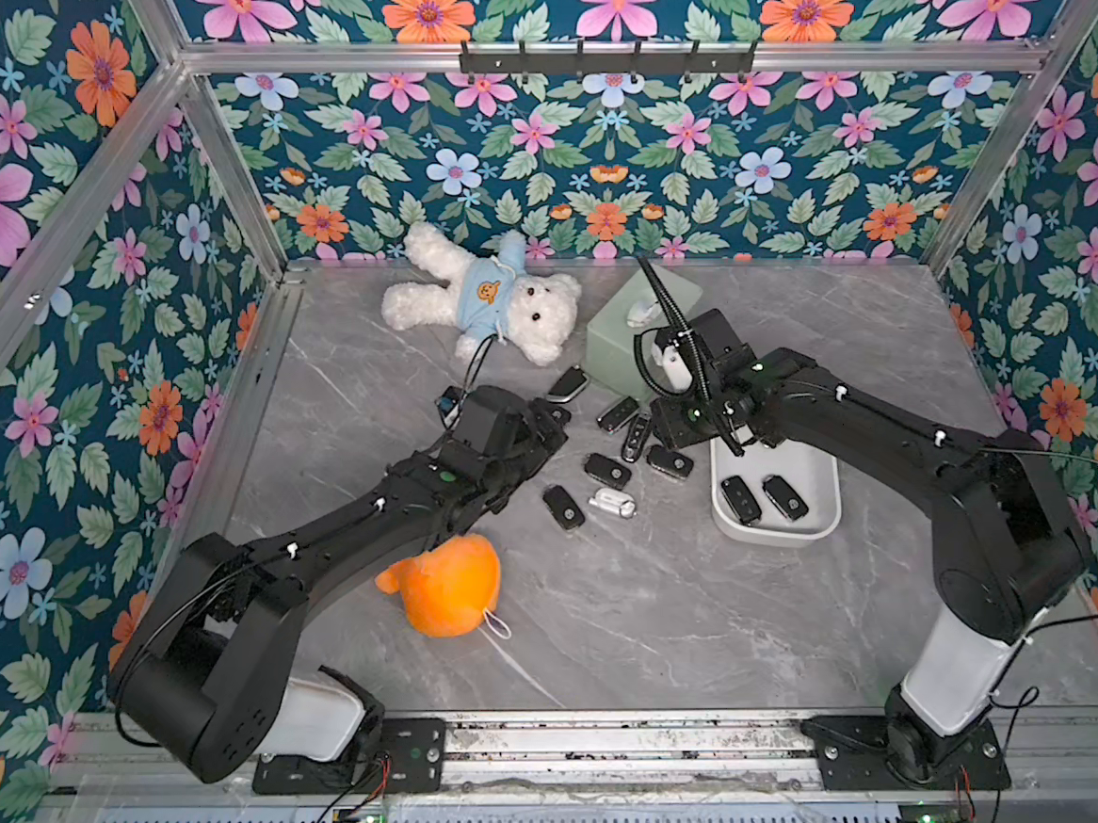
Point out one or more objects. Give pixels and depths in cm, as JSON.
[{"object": "black VW key front", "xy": [567, 515], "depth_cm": 91.9}, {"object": "aluminium front rail", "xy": [642, 754], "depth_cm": 76.2}, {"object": "black silver flip key", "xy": [573, 382], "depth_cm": 105.0}, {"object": "black hook rail", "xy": [639, 63], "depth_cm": 93.2}, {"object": "white key fob with tag", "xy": [623, 505], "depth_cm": 93.1}, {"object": "white teddy bear blue shirt", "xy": [496, 300], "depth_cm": 106.5}]
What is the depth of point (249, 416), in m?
1.067
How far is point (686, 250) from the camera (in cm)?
124.2
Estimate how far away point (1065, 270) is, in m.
0.951
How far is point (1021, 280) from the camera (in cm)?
104.1
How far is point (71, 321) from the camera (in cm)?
78.5
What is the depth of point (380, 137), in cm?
106.5
